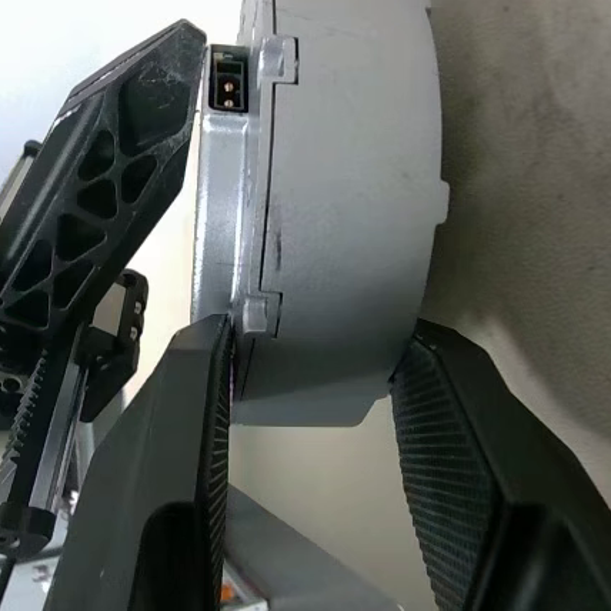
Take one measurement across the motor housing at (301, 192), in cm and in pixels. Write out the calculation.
Real size ~ 3.9 cm
Endpoints: (200, 188), (447, 198)
Apparent size = sqrt((447 - 200)**2 + (198 - 188)**2) = 247 px
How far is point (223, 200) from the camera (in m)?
0.092
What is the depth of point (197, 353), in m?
0.075
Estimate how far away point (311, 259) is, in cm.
7.8
